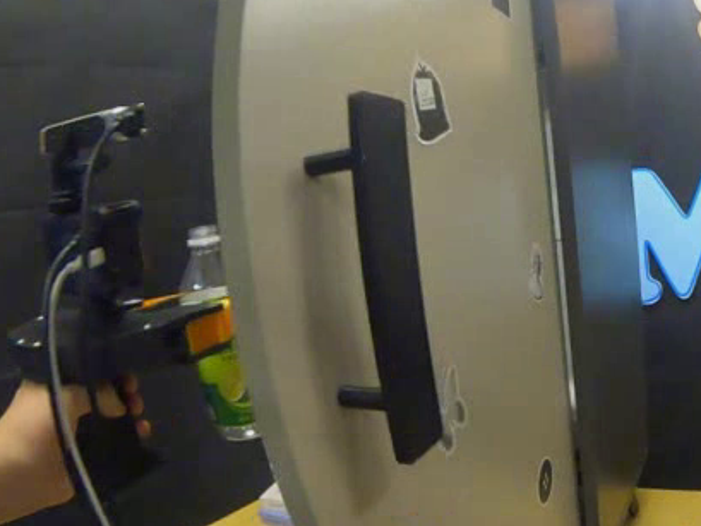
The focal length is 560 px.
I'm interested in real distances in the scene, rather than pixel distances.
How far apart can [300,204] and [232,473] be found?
1.119m

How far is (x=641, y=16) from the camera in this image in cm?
93.4

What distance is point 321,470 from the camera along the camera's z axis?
0.183 metres

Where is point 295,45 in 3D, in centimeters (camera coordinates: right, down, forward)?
(-2.7, -9.0, 19.3)

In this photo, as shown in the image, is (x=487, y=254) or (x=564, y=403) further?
(x=564, y=403)

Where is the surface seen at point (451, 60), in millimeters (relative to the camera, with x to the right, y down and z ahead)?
(51, -134, 300)

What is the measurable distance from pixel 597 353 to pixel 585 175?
7.61 inches

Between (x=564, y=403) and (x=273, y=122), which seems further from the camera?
(x=564, y=403)

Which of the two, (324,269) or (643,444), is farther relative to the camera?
(643,444)

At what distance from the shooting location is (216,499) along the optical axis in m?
1.133

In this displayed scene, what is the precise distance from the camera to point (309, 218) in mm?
197

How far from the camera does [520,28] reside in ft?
1.336

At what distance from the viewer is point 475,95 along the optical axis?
32.7 cm

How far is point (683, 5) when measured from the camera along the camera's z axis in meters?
0.877

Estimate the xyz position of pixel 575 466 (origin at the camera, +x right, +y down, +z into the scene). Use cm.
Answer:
(19.8, 21.9, 45.0)

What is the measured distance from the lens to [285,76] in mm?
189

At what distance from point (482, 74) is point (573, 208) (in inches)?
6.74

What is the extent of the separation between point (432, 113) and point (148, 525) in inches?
52.14

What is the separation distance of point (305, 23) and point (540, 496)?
1.270 feet

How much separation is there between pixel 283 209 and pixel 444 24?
188 millimetres

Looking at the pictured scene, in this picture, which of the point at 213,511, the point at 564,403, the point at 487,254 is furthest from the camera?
the point at 213,511

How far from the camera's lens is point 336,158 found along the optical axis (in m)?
0.188

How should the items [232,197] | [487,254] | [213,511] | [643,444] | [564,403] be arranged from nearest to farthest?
[232,197] < [487,254] < [564,403] < [643,444] < [213,511]
